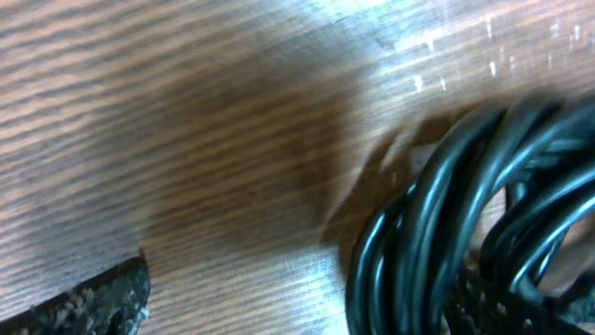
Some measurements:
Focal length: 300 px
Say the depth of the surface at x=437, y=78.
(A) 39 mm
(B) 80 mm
B
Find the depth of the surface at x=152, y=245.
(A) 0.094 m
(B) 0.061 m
A
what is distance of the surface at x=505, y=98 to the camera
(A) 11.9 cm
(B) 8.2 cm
B
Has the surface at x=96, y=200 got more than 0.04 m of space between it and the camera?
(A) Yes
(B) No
A
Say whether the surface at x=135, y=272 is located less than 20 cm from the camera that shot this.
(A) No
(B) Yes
B
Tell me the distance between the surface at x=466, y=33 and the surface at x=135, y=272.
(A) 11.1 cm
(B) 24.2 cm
A
